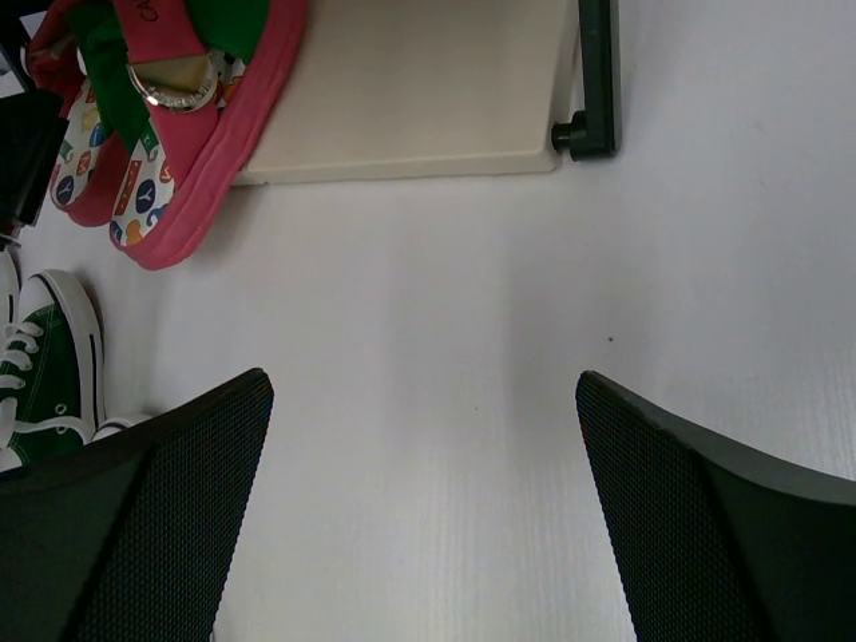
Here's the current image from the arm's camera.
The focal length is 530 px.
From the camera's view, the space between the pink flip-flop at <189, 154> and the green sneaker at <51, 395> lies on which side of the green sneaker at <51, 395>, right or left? Right
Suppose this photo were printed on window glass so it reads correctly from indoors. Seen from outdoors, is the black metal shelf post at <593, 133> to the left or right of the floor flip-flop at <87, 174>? Left
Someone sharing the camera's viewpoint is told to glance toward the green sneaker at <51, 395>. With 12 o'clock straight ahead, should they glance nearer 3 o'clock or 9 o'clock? 9 o'clock
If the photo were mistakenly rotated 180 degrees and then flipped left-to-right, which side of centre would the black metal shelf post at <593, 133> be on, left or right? Right
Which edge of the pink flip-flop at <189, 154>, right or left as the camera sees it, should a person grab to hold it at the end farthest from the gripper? Left
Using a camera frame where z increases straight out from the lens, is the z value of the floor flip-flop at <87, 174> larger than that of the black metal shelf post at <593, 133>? Yes
